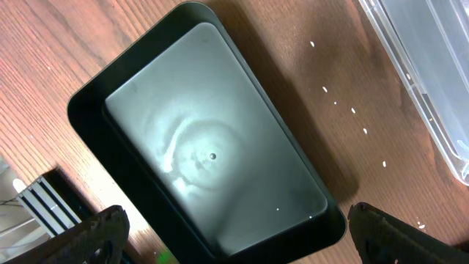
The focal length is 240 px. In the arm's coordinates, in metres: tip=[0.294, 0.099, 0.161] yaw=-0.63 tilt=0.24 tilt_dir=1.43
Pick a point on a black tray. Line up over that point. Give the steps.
Black tray: at (108, 129)
Spot straight below the gripper: (253, 126)
Offset right in the image ≈ -0.172 m
Offset up in the image ≈ -0.009 m
Image right, in the arm's axes = (cos(yaw), sin(yaw)) = (cos(-0.63), sin(-0.63)) = (0.808, -0.589)
Image up, in the arm's axes = (-sin(yaw), cos(yaw)) = (0.589, 0.808)
Move = offset right · image right + offset up · image up = -0.172 · (0.808, -0.589) + (-0.009) · (0.589, 0.808) = (-0.144, 0.094) m
New position = tip + move = (0.294, 0.099) + (-0.144, 0.094) = (0.150, 0.193) m
Distance to move = √((-0.144)² + 0.094²) = 0.172 m
Lined up already (within 0.02 m)? 0.172 ≥ 0.02, so no
